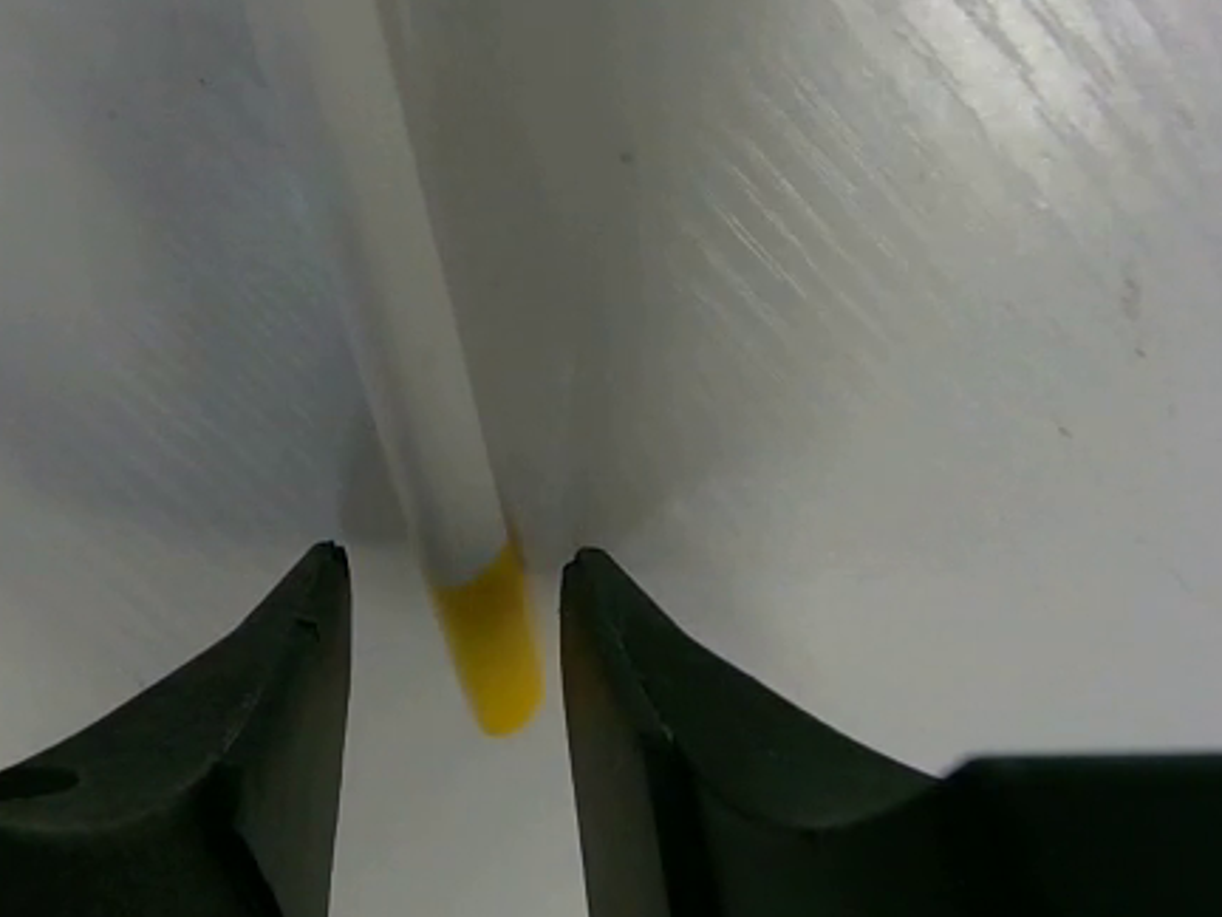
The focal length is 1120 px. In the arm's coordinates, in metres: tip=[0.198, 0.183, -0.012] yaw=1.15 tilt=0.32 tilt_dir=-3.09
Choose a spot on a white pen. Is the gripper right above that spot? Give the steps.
White pen: pixel (371, 196)
Spot straight below the gripper: (455, 567)
Offset right in the picture ≈ -0.009 m
Offset up in the picture ≈ 0.052 m
Picture right, in the arm's axes = (cos(yaw), sin(yaw)) = (cos(1.15), sin(1.15)) = (0.408, 0.913)
Picture up, in the arm's axes = (-sin(yaw), cos(yaw)) = (-0.913, 0.408)
Move = offset right × picture right + offset up × picture up = -0.009 × (0.408, 0.913) + 0.052 × (-0.913, 0.408) = (-0.051, 0.013) m
Target = tip + move = (0.198, 0.183) + (-0.051, 0.013) = (0.147, 0.196) m
Length of the move = √((-0.051)² + 0.013²) = 0.053 m
Lined up (within 0.02 m)? 0.053 ≥ 0.02, so no
